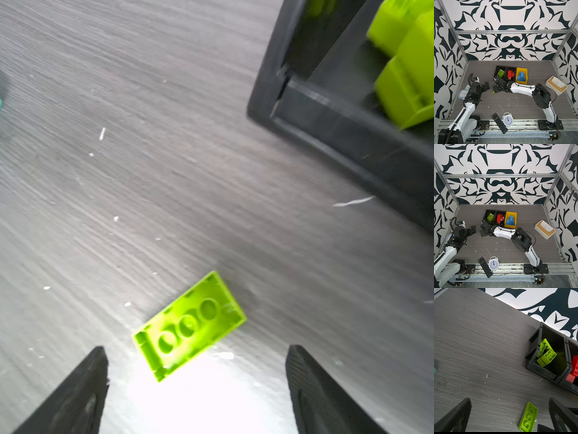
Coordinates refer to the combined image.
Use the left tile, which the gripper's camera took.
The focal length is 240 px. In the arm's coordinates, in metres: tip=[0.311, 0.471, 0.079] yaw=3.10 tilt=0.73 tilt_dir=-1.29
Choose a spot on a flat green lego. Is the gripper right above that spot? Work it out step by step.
Flat green lego: pixel (189, 324)
Where the gripper would land: (219, 331)
Gap right in the picture ≈ -0.018 m
Gap up in the picture ≈ 0.003 m
Picture right, in the arm's axes = (cos(yaw), sin(yaw)) = (cos(3.10), sin(3.10)) = (-0.999, 0.042)
Picture up, in the arm's axes = (-sin(yaw), cos(yaw)) = (-0.042, -0.999)
Move = gap right × picture right + gap up × picture up = -0.018 × (-0.999, 0.042) + 0.003 × (-0.042, -0.999) = (0.018, -0.004) m
New position = tip + move = (0.311, 0.471) + (0.018, -0.004) = (0.329, 0.467) m
Distance to move = √(0.018² + (-0.004)²) = 0.018 m
Lined up (within 0.02 m)? 0.018 < 0.02, so yes
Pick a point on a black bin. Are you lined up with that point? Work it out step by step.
Black bin: pixel (355, 150)
Where the gripper would land: (219, 331)
Gap right in the picture ≈ 0.074 m
Gap up in the picture ≈ 0.084 m
Picture right, in the arm's axes = (cos(yaw), sin(yaw)) = (cos(3.10), sin(3.10)) = (-0.999, 0.042)
Picture up, in the arm's axes = (-sin(yaw), cos(yaw)) = (-0.042, -0.999)
Move = gap right × picture right + gap up × picture up = 0.074 × (-0.999, 0.042) + 0.084 × (-0.042, -0.999) = (-0.077, -0.081) m
New position = tip + move = (0.311, 0.471) + (-0.077, -0.081) = (0.234, 0.390) m
Distance to move = √((-0.077)² + (-0.081)²) = 0.112 m
Lined up (within 0.02 m)? 0.112 ≥ 0.02, so no
